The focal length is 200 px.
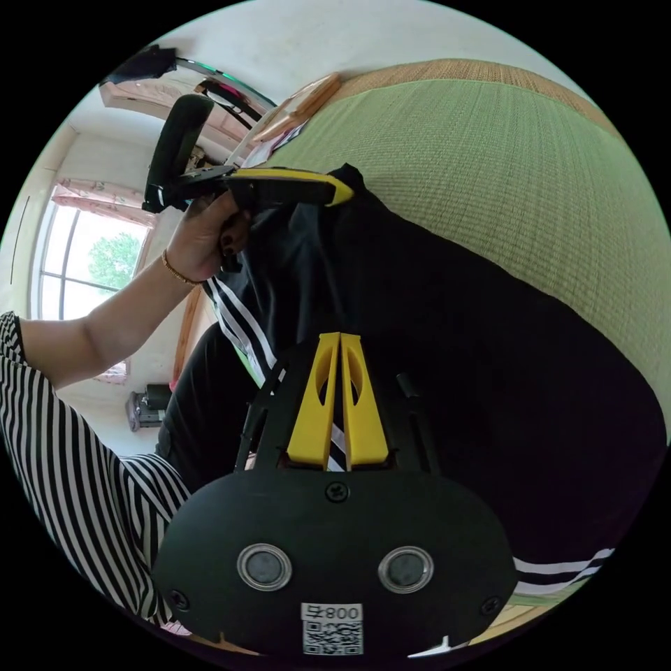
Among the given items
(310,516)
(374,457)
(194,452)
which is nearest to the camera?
(310,516)

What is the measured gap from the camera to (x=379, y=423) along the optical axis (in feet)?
0.232

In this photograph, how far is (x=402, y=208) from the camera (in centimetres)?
19.4

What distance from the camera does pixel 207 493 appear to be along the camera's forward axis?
0.040 metres

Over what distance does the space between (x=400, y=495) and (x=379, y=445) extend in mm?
21

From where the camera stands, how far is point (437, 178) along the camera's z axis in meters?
0.168

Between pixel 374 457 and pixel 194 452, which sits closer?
pixel 374 457

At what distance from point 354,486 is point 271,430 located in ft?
0.119

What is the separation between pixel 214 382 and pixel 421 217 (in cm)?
41.9

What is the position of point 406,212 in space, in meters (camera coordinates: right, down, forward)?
(0.079, -0.150, 0.191)

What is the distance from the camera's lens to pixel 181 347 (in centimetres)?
292.2

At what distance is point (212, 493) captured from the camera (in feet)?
0.132

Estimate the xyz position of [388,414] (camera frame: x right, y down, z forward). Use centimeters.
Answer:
(2.0, 2.9, 7.4)

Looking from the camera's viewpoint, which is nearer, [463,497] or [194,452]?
[463,497]

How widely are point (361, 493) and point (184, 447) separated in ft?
1.356

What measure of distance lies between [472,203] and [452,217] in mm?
31

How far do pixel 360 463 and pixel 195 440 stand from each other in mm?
382

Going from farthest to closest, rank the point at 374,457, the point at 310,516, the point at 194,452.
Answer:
the point at 194,452, the point at 374,457, the point at 310,516

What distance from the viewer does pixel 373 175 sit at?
0.744 feet

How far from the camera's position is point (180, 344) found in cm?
289.2

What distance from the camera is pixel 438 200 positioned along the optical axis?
16.7 cm

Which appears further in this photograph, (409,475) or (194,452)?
(194,452)

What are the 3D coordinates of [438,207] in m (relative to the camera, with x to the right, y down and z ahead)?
(0.110, -0.147, 0.168)
